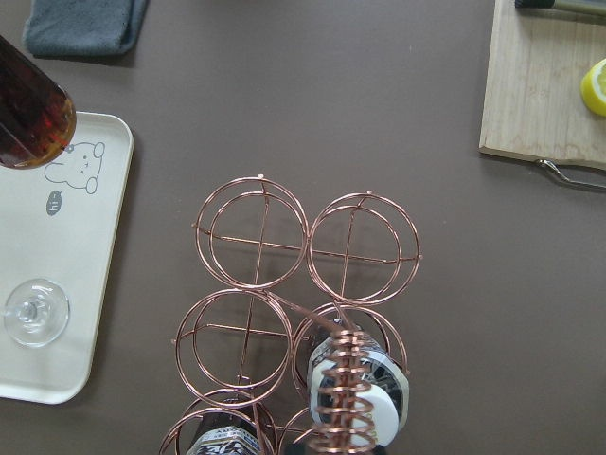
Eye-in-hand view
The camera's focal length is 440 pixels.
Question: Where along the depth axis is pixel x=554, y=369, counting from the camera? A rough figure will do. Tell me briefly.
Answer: Looks like 44 cm.

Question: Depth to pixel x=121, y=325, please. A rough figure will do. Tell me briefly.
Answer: Estimated at 46 cm.

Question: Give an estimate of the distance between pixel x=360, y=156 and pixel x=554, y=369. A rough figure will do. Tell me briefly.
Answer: Around 29 cm, point to point.

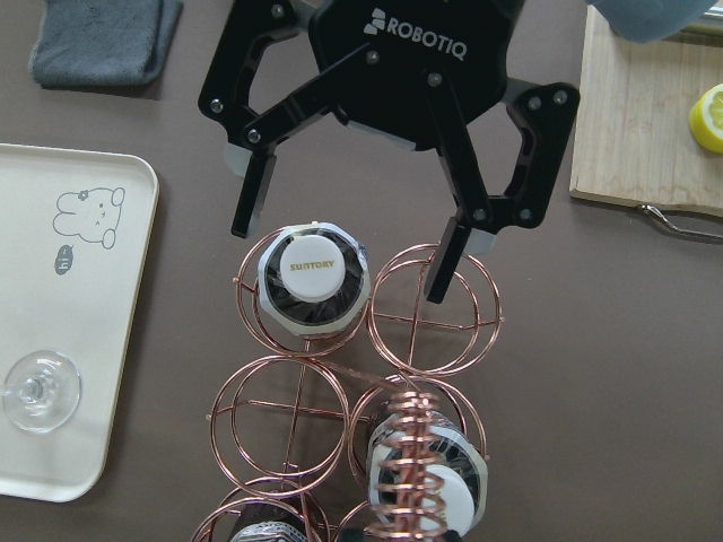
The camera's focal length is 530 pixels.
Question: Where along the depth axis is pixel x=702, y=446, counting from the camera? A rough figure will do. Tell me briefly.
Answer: Looks like 43 cm.

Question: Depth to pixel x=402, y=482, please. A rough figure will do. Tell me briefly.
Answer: Estimated at 27 cm.

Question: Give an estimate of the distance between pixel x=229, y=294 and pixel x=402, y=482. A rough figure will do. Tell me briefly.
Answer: Around 26 cm, point to point.

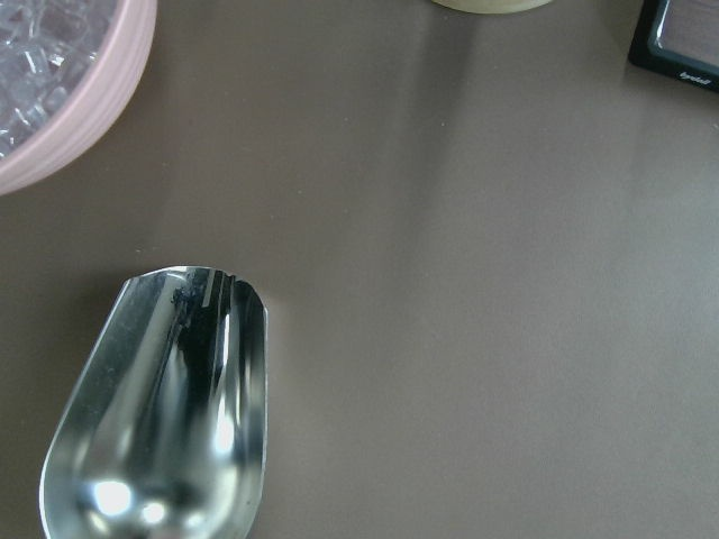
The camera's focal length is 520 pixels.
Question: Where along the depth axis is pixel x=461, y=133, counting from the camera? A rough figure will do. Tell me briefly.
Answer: Looks like 28 cm.

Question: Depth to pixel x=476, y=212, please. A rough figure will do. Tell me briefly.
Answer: Estimated at 28 cm.

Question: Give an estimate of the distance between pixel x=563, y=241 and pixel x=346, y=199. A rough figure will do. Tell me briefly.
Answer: Around 12 cm, point to point.

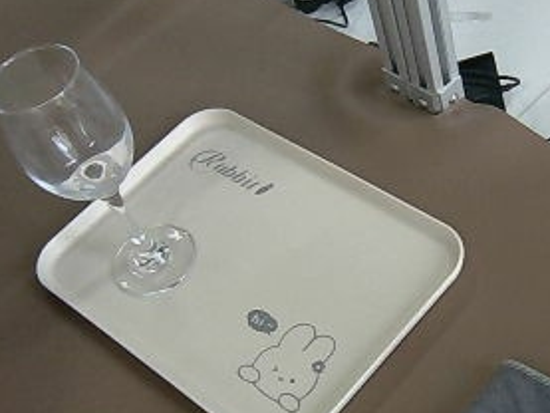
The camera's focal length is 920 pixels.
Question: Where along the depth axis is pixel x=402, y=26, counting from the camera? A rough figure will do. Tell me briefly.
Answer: Looks like 73 cm.

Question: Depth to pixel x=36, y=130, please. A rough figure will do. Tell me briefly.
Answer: Estimated at 62 cm.

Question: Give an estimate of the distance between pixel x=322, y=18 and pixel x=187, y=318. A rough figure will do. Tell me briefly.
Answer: Around 47 cm, point to point.

